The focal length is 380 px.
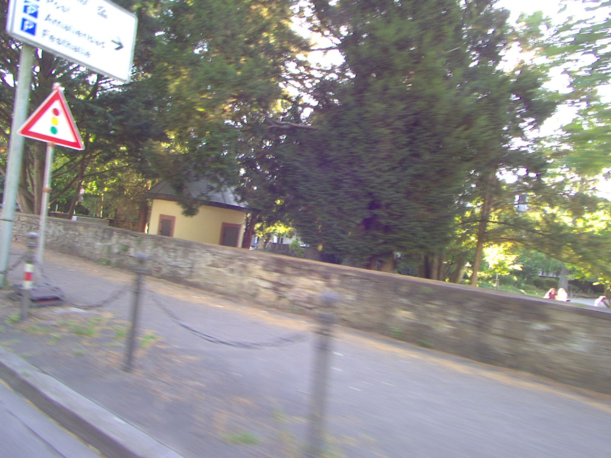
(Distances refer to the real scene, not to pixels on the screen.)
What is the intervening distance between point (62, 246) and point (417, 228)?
9.40 metres

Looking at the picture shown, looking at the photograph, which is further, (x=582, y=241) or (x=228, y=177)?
(x=582, y=241)

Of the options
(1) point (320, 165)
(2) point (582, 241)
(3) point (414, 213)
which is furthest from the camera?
(2) point (582, 241)

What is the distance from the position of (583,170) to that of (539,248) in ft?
28.9

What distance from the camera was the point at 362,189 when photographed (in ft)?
27.2

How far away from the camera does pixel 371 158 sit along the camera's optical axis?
8013 mm

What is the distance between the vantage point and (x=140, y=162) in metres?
14.8

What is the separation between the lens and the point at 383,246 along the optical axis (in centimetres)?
884

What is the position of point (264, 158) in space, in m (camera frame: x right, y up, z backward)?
(-1.25, 2.03, -11.30)

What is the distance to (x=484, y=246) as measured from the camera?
615 inches

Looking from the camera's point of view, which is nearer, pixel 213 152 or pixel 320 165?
pixel 213 152

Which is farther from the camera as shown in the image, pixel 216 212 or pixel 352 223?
pixel 216 212

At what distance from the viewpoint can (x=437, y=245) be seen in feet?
28.6

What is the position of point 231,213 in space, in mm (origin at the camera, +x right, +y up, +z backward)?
(-2995, 615, -15123)

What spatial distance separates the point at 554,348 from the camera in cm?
441

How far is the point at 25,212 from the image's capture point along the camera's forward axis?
1387 cm

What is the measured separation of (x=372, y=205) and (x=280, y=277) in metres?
4.09

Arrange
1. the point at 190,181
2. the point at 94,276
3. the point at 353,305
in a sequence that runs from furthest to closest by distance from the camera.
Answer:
the point at 190,181
the point at 94,276
the point at 353,305

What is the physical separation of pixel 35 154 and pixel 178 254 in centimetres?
917

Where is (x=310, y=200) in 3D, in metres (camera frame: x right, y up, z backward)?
(0.11, 0.63, -8.81)

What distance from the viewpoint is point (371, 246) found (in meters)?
8.76

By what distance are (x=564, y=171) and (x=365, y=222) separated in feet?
14.4

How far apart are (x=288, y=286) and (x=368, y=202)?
3.06 metres
